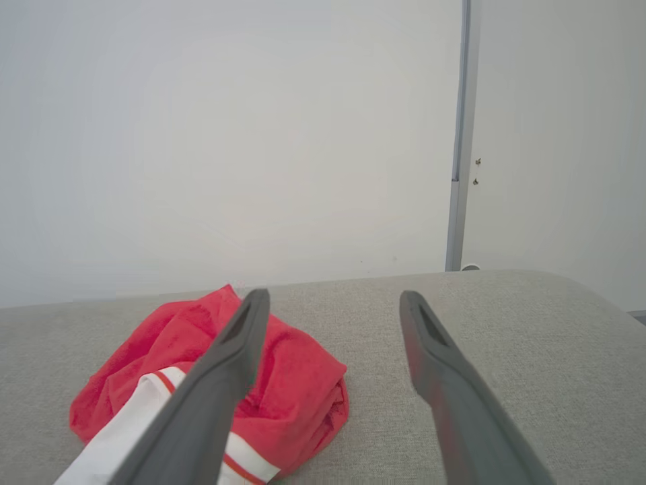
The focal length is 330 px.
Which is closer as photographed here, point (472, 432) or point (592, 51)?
point (472, 432)

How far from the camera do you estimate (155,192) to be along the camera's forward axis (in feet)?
1.910

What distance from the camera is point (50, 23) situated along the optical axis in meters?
0.474

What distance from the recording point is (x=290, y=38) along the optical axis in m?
0.497

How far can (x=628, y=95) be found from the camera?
0.576 meters

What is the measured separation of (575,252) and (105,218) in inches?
36.84

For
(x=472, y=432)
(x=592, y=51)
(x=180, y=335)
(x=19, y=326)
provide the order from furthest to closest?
(x=592, y=51), (x=19, y=326), (x=180, y=335), (x=472, y=432)

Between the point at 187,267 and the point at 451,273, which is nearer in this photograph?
the point at 451,273

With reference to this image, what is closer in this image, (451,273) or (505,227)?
(451,273)

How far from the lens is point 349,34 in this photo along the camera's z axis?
0.497 m

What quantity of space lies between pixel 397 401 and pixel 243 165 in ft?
1.453

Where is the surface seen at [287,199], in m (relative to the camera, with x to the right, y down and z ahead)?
(-0.063, -0.075, 0.591)

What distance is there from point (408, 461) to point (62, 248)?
68.5 centimetres

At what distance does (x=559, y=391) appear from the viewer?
0.266 metres

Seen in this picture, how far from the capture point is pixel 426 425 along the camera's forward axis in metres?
0.245

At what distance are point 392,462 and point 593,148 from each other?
692mm

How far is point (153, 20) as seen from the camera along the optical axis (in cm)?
47.9

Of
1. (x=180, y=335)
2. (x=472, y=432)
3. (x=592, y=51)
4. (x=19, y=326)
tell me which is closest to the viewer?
(x=472, y=432)

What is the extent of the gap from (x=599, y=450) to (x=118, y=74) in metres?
0.711

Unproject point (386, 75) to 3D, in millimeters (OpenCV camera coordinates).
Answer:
(100, -263, 520)

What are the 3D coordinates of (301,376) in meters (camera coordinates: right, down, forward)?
(-0.014, 0.086, 0.214)

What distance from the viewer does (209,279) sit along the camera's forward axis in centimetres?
64.4

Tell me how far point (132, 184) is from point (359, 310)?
0.454 meters
